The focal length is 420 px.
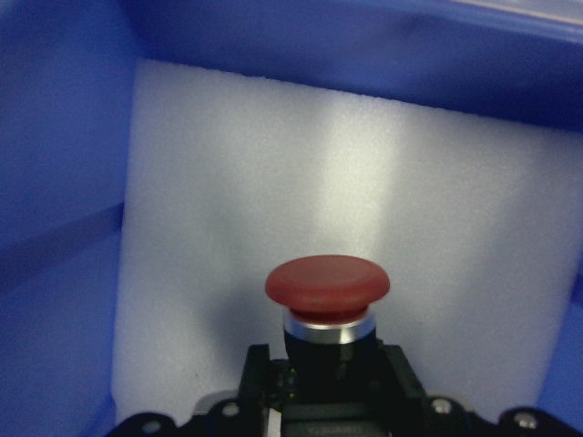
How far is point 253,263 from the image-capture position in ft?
0.544

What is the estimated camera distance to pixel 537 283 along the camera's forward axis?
0.542ft

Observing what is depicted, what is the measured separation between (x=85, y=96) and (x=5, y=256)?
49 millimetres

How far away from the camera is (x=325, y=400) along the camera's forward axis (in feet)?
0.419

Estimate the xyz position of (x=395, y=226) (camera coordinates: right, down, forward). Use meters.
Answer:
(0.039, 0.003, 0.163)

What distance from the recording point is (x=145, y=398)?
0.176 m

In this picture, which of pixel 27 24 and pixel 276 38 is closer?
pixel 27 24

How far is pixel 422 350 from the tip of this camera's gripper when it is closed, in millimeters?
42

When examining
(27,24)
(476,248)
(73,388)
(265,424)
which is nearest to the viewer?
(27,24)

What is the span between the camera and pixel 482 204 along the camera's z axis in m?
0.161

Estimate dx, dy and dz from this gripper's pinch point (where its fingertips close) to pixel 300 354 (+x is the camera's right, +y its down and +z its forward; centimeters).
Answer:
(-1.0, -1.5, -2.7)

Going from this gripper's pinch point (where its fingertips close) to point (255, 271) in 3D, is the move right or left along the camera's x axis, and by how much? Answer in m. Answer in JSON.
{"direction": "left", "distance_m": 0.027}

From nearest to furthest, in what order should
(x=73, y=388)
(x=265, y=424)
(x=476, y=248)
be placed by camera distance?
(x=265, y=424), (x=73, y=388), (x=476, y=248)

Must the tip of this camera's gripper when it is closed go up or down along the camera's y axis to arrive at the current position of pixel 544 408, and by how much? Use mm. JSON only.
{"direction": "down", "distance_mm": 19}

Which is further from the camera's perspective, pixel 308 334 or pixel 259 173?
pixel 259 173

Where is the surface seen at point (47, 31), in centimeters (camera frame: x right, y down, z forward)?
(-5.7, -4.3, 9.8)

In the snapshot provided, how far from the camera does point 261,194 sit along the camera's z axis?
0.528ft

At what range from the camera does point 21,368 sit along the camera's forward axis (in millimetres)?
111

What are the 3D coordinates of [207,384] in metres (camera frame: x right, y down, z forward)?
(-0.036, 0.069, 0.175)

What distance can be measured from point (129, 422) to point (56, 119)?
7.8 cm

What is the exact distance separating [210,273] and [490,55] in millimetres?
122

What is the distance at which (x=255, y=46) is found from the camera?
138mm

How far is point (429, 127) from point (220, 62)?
0.259 feet

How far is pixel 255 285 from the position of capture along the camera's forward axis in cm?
16.7

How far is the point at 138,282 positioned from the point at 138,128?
60 millimetres

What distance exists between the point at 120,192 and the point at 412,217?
0.109 meters

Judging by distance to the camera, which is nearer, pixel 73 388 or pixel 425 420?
pixel 425 420
